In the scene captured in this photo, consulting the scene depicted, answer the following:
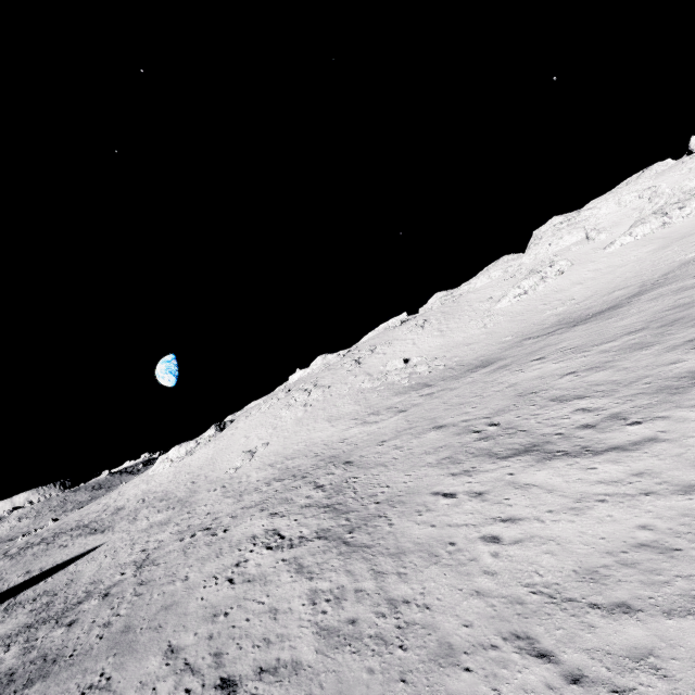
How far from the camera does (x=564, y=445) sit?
1443cm

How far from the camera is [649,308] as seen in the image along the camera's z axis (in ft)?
81.5

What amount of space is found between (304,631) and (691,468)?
12.7 meters

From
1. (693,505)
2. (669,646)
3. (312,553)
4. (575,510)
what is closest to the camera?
(669,646)

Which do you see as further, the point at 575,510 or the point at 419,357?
the point at 419,357

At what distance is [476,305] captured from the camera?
54844mm

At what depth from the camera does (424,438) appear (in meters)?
21.8

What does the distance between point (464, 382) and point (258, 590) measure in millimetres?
22386

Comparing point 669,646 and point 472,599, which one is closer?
point 669,646

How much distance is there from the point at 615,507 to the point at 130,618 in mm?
19793

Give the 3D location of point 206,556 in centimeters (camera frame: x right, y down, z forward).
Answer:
(-763, 1135, 1886)

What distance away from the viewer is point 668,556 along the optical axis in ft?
27.0

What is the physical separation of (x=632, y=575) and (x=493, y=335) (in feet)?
122

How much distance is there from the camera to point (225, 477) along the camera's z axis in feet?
123

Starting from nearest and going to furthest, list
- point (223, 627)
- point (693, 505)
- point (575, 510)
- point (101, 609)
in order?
point (693, 505) → point (575, 510) → point (223, 627) → point (101, 609)

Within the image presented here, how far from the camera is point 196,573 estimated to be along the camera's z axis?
17.2 m

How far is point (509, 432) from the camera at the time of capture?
57.3 ft

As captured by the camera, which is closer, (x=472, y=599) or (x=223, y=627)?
(x=472, y=599)

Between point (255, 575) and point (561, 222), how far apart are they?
7330 centimetres

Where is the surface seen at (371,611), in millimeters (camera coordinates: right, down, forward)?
(732, 7919, 10406)

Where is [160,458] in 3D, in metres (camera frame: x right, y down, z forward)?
(-30.88, 18.35, 57.28)

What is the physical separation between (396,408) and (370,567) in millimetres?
20446

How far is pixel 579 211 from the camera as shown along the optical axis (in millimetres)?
64625
